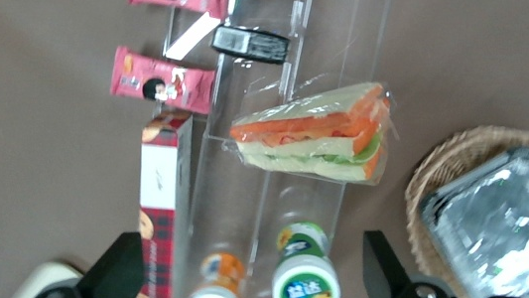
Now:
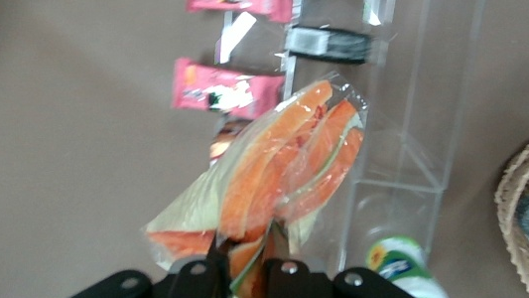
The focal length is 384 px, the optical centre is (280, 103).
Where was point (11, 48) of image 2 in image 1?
out of view
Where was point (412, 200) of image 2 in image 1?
[333, 193]
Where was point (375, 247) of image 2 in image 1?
[285, 230]
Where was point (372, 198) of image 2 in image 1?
[296, 187]
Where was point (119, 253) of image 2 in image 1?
[51, 235]
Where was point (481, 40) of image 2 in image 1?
[401, 51]
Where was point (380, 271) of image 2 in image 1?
[284, 251]
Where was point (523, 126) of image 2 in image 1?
[433, 131]
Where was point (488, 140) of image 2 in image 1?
[403, 142]
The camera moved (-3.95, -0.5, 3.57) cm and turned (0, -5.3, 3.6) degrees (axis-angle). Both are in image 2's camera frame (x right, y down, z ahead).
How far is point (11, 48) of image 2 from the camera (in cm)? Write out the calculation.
Same point in image 1: out of view, so can't triangulate
Depth ≈ 52.1 cm
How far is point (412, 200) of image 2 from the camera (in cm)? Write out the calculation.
Same point in image 1: (333, 193)
Lens distortion: small
With the camera's turn undone = (333, 193) rotated by (0, 5.3, -3.6) degrees = (375, 190)
Disparity in x = 375 - 412 = -37 px
Pixels from centre = 375 - 280 = 95 px
Depth = (focal length * move right - pixels from centre * move ahead) / disparity = (384 * (-3.95) - 95 * 3.57) / (-37) = (-1516.8 - 339.15) / (-37) = -1855.95 / (-37) = 50.2 cm
